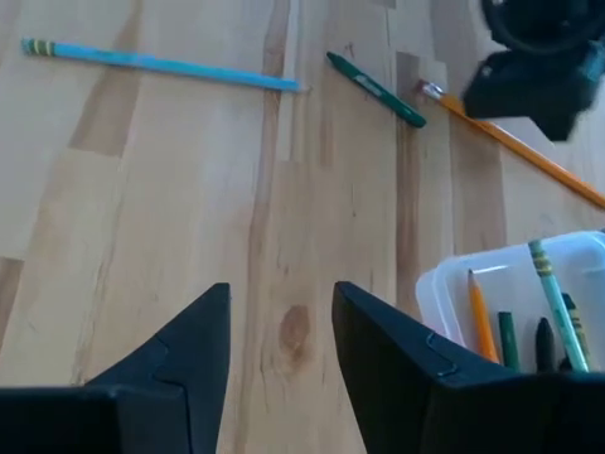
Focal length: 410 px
Query: How far vertically does the green pencil @ (x=343, y=64) sit from the gripper's forward line, in the gripper's own frame? Use a full sentence.
Result: In the tool frame, the up-or-down offset from the tool line to the green pencil @ (x=343, y=64) is 63 millimeters up.
Query: What is the Euclidean distance from the gripper fingertips to the blue pencil @ (x=43, y=48)? Use a full sentence.
Result: The blue pencil @ (x=43, y=48) is located 233 millimeters from the end effector's fingertips.
Query: how should the end effector move to reach the yellow pencil @ (x=485, y=341), relative to itself
Use a full sentence.
Result: The displacement from the fingertips to the yellow pencil @ (x=485, y=341) in the end-effector frame is 140 millimeters to the right, 99 millimeters down and 118 millimeters forward.
Query: Sideways adjustment for the green pencil @ (x=343, y=64)? Use a full sentence.
Result: To line the gripper up with the green pencil @ (x=343, y=64), it needs to move 61 millimeters to the right.
Query: How far is it, along the gripper's heading, from the fingertips to the green pencil @ (x=343, y=64)? Use a full sentence.
Result: Ignoring sideways offset, the green pencil @ (x=343, y=64) is ahead of the fingertips along the tool axis by 223 millimeters.
